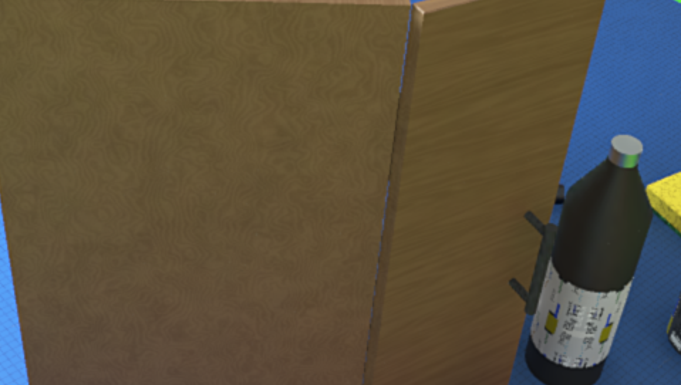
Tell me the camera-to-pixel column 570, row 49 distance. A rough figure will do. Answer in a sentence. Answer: Pixel column 570, row 49 lies at roughly 88 cm from the camera.
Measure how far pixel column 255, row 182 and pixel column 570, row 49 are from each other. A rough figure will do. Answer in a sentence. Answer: The 3D distance between pixel column 255, row 182 and pixel column 570, row 49 comes to 26 cm.
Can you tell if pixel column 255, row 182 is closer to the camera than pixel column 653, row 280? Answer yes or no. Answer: yes
